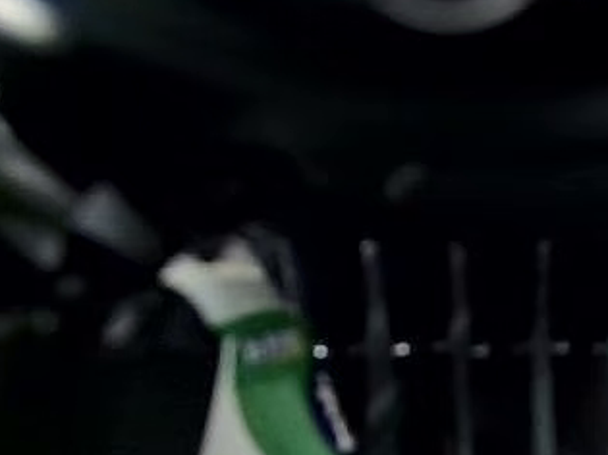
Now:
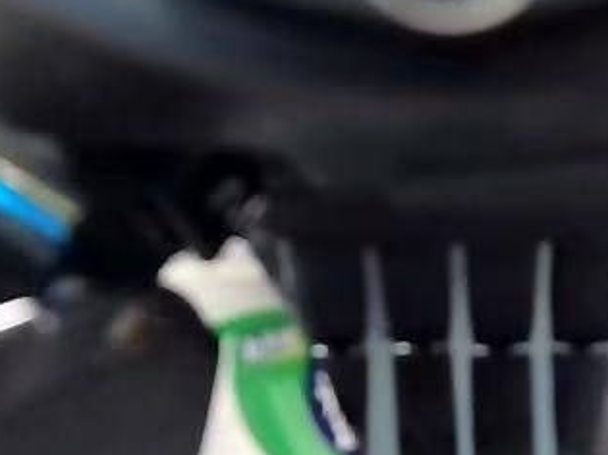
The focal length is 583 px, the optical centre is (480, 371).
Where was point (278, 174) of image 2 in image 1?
on the gripper
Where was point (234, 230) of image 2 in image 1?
on the gripper
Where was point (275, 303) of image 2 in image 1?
moved
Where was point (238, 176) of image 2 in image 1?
on the gripper
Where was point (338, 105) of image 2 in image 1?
on the gripper
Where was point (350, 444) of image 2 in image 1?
on the gripper
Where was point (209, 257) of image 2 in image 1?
on the gripper
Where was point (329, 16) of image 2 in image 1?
on the gripper
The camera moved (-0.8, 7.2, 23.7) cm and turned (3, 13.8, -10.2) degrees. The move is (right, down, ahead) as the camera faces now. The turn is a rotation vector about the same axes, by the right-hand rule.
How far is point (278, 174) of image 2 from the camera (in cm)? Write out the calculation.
Same point in image 1: it moves with the camera, so can't triangulate
Depth ≈ 6.7 cm
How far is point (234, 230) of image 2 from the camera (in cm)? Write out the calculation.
Same point in image 1: it moves with the camera, so can't triangulate
Depth ≈ 7.7 cm
